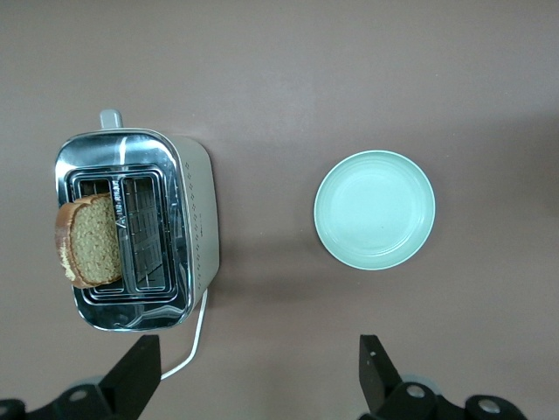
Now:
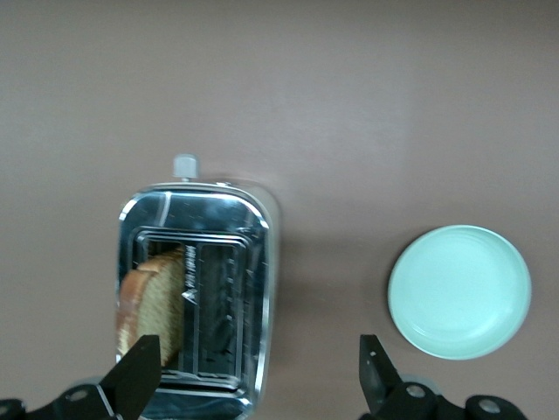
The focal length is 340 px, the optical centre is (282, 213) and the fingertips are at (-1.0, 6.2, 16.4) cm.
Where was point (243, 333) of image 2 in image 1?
[170, 249]
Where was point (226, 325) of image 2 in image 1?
[156, 244]
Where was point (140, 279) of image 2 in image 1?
[73, 208]
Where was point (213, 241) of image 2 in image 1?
[133, 174]
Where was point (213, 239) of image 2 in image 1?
[133, 172]
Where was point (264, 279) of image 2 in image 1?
[179, 201]
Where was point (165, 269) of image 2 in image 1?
[97, 203]
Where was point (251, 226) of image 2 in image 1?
[162, 157]
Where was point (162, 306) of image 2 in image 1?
[99, 233]
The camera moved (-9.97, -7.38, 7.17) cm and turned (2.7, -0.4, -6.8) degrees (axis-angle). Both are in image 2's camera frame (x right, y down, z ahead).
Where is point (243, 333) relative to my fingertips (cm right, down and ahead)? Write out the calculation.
Same point in image 1: (170, 249)
Lens distortion: small
Without the rotation = (170, 249) rotated by (-2.7, 0.4, 6.8) degrees = (168, 252)
Shift in y = 252 − 333 = -81 px
Pixels from centre = 252 − 213 = 39 px
Depth = (focal length × move down − pixels from centre × move ahead) ÷ shift = (340 × (-7.38) − 39 × 7.17) ÷ (-81) = (-2509.2 − 279.63) ÷ (-81) = -2788.83 ÷ (-81) = 34.4 cm
Right of the camera = (x − centre x) × depth ÷ focal length = (243 − 282) × 34.4 ÷ 340 = -3.9 cm
Down from the camera = (y − centre y) × depth ÷ focal length = (333 − 213) × 34.4 ÷ 340 = 12.1 cm
Offset = (right, down, depth) − fingertips = (-3.9, 12.1, 34.4) − (-1.0, 6.2, 16.4) = (-2.9, 5.9, 18.0) cm
Between the fingers? no
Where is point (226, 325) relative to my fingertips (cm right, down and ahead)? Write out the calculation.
Same point in image 1: (156, 244)
Lens distortion: small
Without the rotation = (156, 244) rotated by (-2.7, 0.4, 6.8) degrees = (154, 245)
Shift in y = 245 − 325 = -80 px
Pixels from centre = 245 − 213 = 32 px
Depth = (focal length × move down − pixels from centre × move ahead) ÷ shift = (340 × (-7.38) − 32 × 7.17) ÷ (-80) = (-2509.2 − 229.44) ÷ (-80) = -2738.64 ÷ (-80) = 34.2 cm
Right of the camera = (x − centre x) × depth ÷ focal length = (226 − 282) × 34.2 ÷ 340 = -5.6 cm
Down from the camera = (y − centre y) × depth ÷ focal length = (325 − 213) × 34.2 ÷ 340 = 11.3 cm
Offset = (right, down, depth) − fingertips = (-5.6, 11.3, 34.2) − (-1.0, 6.2, 16.4) = (-4.6, 5.1, 17.8) cm
Between the fingers? no
